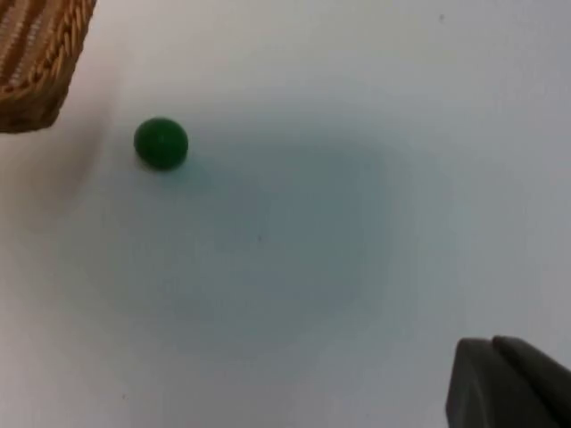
### gripper aperture needed for the ball, in cm? Leave out the unit.
4

